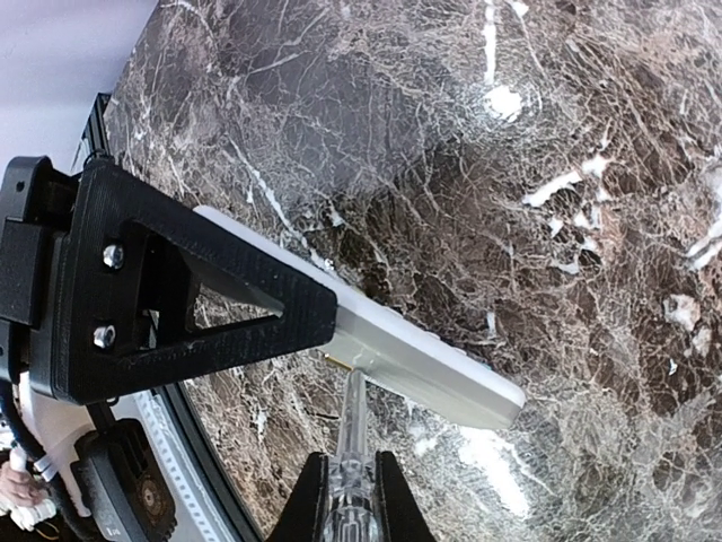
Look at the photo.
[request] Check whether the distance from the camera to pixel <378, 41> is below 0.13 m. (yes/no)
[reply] No.
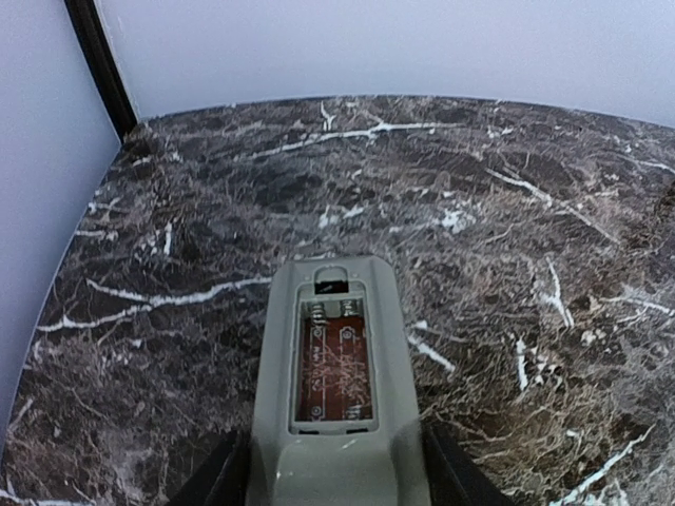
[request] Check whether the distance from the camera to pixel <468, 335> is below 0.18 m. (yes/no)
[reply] No.
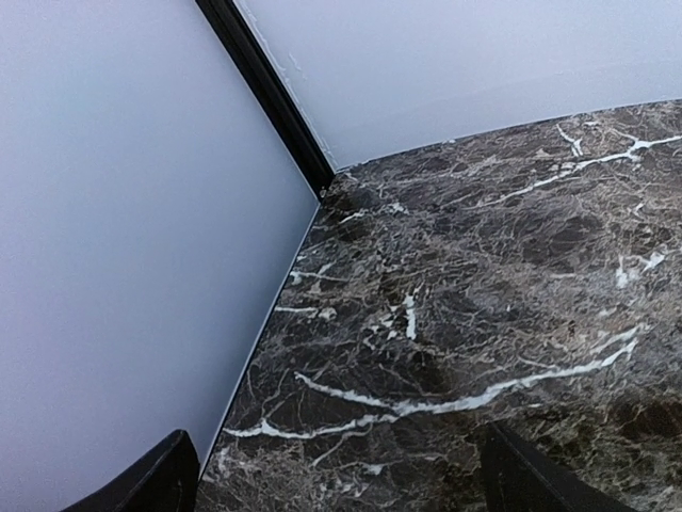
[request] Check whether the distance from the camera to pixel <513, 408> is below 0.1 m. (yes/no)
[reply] No.
